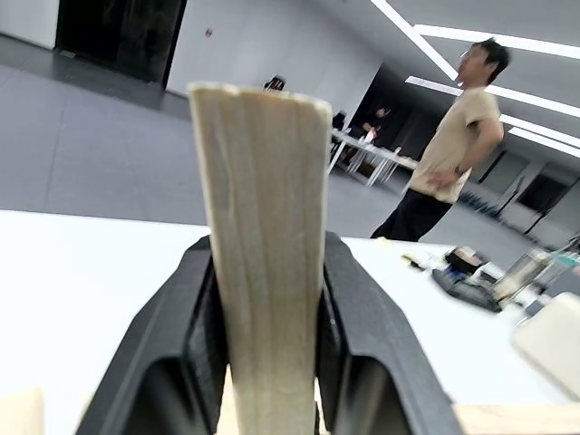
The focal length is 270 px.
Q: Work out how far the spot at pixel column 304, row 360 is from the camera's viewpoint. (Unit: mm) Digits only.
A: 71
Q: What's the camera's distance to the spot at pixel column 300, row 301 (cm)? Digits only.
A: 6.5
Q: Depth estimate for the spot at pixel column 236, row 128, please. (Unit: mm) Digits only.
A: 54
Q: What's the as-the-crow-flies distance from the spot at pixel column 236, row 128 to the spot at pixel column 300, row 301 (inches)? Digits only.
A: 1.6
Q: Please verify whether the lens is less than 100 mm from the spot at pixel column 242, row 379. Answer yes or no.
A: Yes
